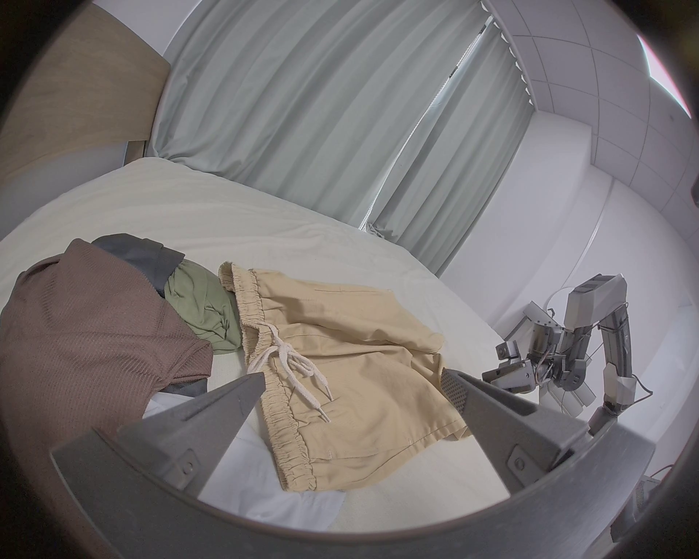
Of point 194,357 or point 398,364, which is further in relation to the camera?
point 398,364

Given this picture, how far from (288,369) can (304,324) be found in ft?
0.242

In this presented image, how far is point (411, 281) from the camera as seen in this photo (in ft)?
2.790

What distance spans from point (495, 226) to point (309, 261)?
226.5cm

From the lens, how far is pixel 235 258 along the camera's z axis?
0.340 m

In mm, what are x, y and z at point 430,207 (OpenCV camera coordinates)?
(734, -656, 1569)

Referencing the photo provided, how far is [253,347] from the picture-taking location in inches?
7.79

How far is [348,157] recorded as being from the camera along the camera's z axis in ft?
3.423

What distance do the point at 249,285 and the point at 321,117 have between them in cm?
109.3

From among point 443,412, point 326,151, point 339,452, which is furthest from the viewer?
point 326,151

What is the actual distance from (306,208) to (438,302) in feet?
3.008

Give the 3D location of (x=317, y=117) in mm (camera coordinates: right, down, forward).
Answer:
(-173, -893, 827)

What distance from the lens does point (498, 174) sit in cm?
158.5

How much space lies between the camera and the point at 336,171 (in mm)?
1079

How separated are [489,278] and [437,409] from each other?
7.249 ft

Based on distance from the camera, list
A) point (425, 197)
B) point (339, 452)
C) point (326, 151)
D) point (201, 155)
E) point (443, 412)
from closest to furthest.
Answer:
point (339, 452) → point (443, 412) → point (201, 155) → point (326, 151) → point (425, 197)

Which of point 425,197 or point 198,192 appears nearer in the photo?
point 198,192

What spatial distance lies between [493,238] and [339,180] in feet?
6.063

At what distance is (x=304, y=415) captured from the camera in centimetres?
16.8

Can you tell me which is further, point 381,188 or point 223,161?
point 381,188

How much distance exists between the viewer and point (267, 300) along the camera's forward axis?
0.738ft

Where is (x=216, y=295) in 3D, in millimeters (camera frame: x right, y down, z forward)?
(-166, 19, 206)

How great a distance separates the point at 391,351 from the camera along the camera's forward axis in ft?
1.037
